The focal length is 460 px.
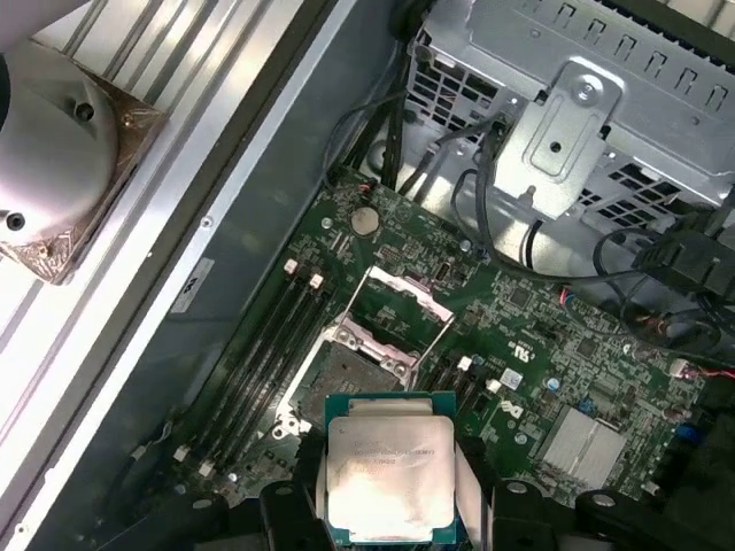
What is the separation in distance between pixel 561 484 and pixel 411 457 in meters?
0.22

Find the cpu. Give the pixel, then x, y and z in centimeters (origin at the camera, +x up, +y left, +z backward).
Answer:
[389, 475], at (-6.6, -0.8, -15.3)

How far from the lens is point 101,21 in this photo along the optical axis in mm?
370

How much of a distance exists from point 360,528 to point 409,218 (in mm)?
220

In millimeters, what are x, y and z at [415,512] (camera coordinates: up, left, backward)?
(-78, -17, -153)

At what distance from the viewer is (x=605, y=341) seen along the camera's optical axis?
1.052 ft

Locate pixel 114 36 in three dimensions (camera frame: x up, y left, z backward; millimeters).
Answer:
(200, 205, -369)

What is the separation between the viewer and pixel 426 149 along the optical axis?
0.35m

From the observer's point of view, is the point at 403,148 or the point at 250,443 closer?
the point at 250,443

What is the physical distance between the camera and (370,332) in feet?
1.06

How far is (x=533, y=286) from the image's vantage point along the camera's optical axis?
324mm

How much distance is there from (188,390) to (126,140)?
7.79 inches

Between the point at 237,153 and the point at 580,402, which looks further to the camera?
the point at 580,402

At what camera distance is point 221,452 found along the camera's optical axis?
1.036 ft

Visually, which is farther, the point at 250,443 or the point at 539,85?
the point at 250,443

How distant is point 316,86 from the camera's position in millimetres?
223

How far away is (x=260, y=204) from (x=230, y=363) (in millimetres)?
138

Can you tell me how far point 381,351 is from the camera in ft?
1.03
